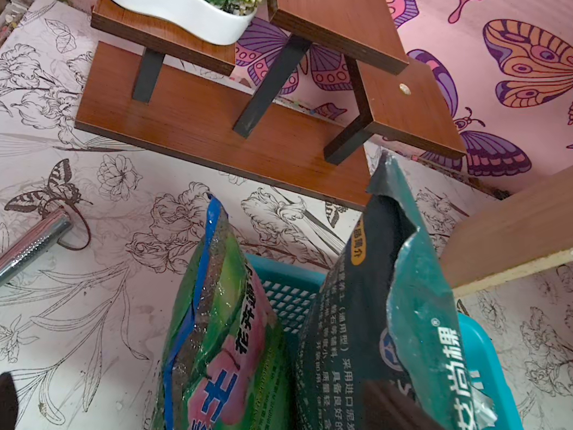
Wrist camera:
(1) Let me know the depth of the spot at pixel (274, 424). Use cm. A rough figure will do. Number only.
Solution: 27
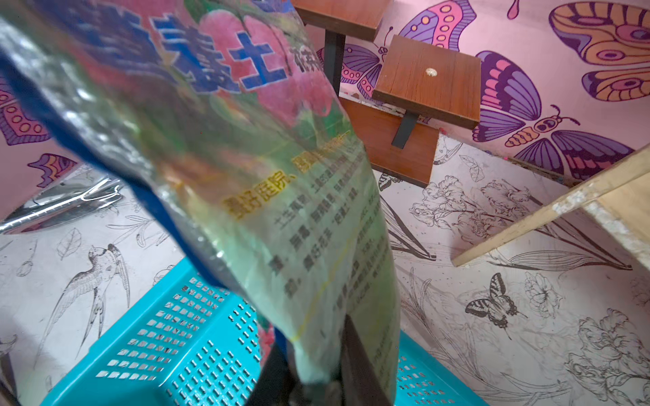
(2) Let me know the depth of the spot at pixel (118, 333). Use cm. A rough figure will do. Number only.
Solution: 22
